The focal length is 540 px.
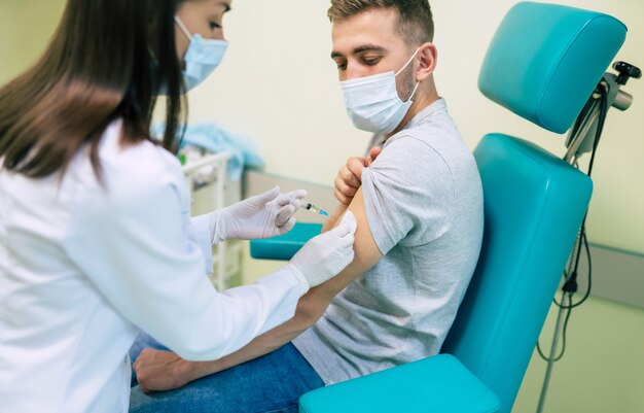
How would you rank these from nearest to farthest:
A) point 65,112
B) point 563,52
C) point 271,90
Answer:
point 65,112, point 563,52, point 271,90

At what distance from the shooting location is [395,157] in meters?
1.13

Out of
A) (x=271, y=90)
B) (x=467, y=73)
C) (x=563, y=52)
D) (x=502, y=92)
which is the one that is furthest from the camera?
(x=271, y=90)

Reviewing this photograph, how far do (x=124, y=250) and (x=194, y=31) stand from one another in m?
0.38

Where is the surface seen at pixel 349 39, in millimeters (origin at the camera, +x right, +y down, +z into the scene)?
(65, -396, 1271)

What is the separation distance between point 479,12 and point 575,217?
808mm

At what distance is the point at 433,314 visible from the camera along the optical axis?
1207 millimetres

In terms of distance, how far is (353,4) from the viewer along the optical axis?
1.26 metres

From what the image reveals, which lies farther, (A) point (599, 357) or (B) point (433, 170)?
(A) point (599, 357)

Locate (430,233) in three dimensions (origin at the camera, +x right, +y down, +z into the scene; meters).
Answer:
(0.23, 0.06, 1.14)

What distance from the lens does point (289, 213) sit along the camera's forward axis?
1346mm

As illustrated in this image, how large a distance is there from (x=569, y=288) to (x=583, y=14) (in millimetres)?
818

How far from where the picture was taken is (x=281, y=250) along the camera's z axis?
61.4 inches

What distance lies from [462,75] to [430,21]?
0.45m

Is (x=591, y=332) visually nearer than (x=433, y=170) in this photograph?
No

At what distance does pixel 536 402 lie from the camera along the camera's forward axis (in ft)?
6.35

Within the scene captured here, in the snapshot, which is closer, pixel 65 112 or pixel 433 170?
pixel 65 112

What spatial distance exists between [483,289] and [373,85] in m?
0.53

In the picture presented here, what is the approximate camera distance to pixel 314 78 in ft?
6.54

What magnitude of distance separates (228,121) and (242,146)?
141 millimetres

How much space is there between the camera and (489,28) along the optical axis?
1.66 metres

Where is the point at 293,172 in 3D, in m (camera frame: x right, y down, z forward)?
(-0.11, -0.14, 2.16)

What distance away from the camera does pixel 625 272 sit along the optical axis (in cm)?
162
